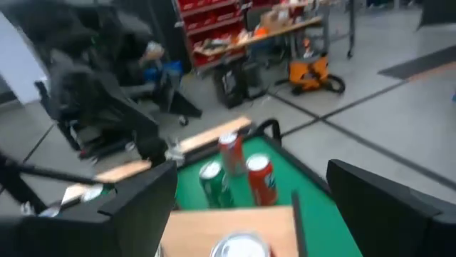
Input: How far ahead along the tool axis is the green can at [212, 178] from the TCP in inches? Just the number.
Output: 14.1
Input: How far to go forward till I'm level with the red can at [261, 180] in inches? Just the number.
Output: 13.9
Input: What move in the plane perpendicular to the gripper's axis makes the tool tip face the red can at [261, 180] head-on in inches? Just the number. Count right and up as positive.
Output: 2.5, -9.3
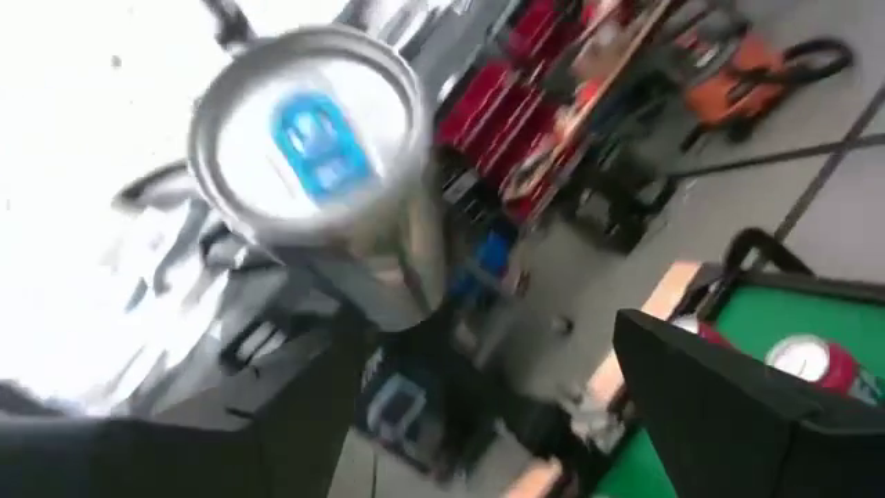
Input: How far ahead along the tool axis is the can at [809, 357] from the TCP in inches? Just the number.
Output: 9.1
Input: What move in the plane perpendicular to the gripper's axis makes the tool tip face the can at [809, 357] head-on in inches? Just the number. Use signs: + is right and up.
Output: 12.1, -6.5
